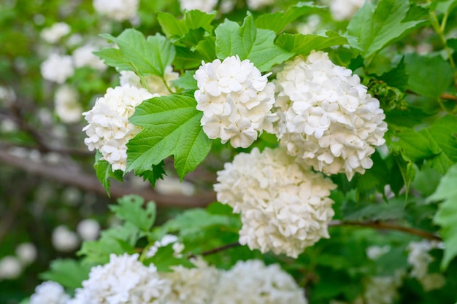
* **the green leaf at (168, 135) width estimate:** 5.0 cm
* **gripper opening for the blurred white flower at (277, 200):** 6.2 cm
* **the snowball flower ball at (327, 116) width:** 7.6 cm
